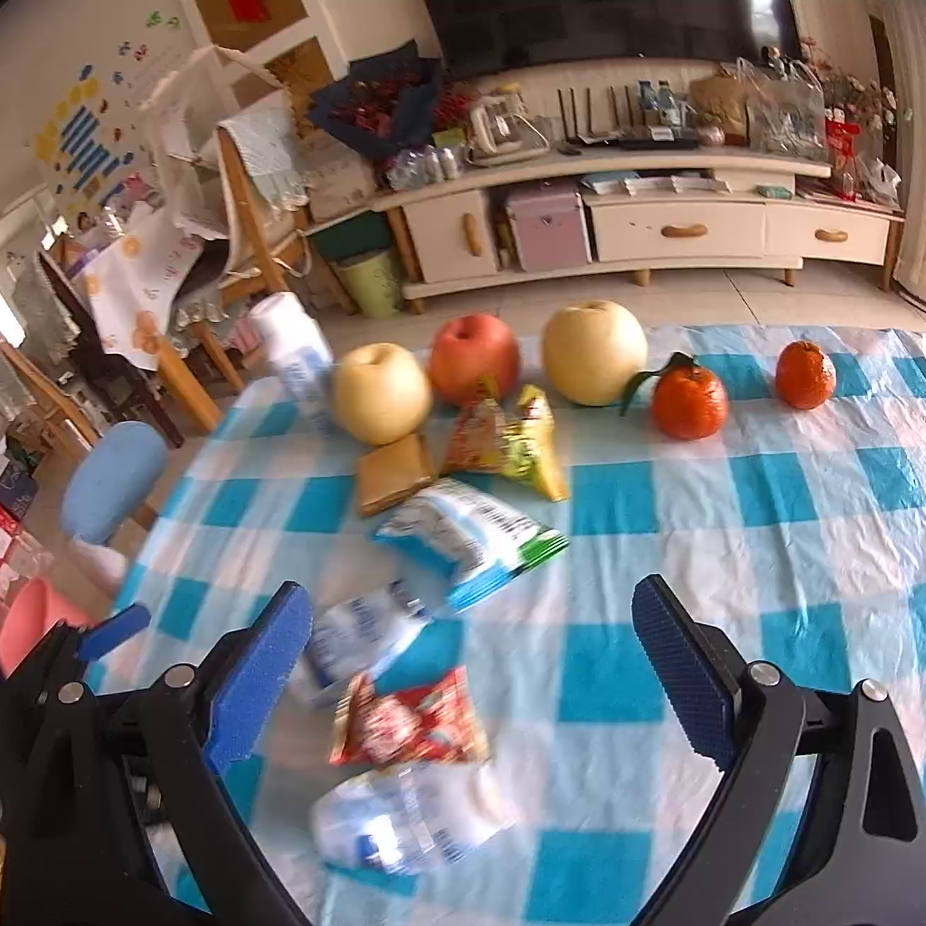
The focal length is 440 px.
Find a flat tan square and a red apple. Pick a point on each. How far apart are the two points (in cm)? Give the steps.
Flat tan square: at (396, 474), depth ~ 31.9 cm
Red apple: at (473, 360), depth ~ 31.9 cm
Offset in the image plane ~ 10.2 cm
Depth offset = 31.9 - 31.9 = 0.0 cm
Total distance = sqrt(offset in the image plane**2 + depth offset**2) = sqrt(10.2**2 + 0.0**2) = 10.2 cm
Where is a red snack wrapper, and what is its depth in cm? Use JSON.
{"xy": [409, 719], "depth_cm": 18.6}
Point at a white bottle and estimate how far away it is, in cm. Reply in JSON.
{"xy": [295, 357], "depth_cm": 32.4}
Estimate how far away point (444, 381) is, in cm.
33.4
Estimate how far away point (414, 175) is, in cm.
104.5
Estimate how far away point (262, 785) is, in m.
0.190
